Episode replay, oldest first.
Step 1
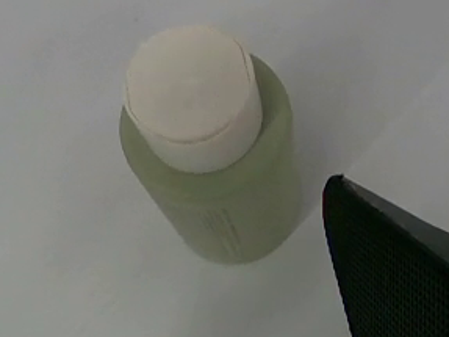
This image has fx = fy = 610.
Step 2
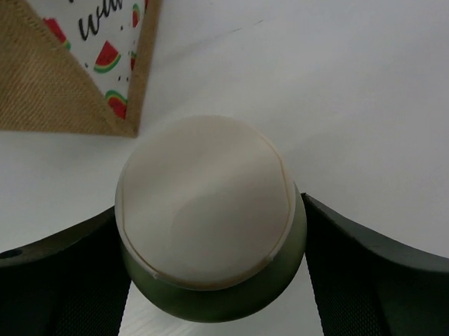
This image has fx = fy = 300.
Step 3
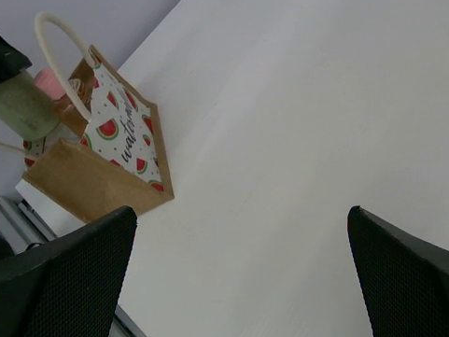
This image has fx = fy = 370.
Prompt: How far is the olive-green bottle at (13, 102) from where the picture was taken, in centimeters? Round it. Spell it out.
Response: forty-four centimetres

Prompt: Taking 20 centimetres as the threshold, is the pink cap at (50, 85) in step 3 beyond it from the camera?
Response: yes

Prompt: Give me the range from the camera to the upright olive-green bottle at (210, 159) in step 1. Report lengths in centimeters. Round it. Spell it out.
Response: twenty-two centimetres

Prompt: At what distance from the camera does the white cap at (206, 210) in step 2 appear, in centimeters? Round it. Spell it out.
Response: nine centimetres

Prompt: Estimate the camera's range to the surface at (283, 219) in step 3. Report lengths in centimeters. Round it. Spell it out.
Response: forty-five centimetres

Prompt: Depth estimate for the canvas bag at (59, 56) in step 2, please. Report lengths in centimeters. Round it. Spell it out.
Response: seventeen centimetres

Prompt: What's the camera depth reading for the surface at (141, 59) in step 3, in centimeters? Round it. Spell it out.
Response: seventy-nine centimetres

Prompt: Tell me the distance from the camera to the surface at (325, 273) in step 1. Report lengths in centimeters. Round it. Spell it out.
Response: thirty-four centimetres

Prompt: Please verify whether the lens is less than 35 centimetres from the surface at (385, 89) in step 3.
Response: no

